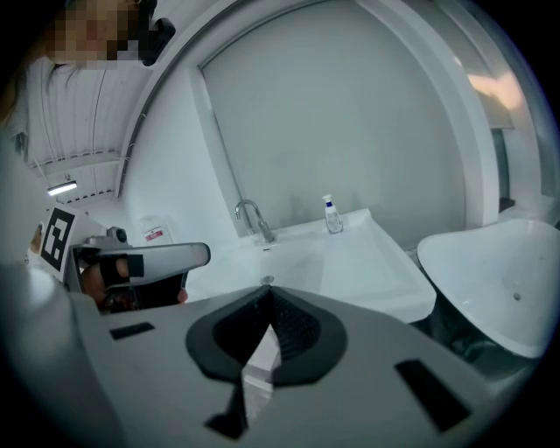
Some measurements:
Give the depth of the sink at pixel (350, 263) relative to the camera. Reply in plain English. Along the camera's viewing axis, the sink at pixel (350, 263) is 11.7 inches out.
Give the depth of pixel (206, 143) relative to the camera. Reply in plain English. Pixel (206, 143) is at a depth of 29.0 inches.
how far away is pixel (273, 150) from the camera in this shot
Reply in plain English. Pixel (273, 150) sits 29.0 inches from the camera.
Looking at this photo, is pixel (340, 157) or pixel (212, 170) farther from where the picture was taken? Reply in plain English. Measured from the camera, the farther of pixel (340, 157) and pixel (212, 170) is pixel (212, 170).
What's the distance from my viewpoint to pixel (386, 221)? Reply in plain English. Looking through the camera, pixel (386, 221) is about 24.0 inches away.
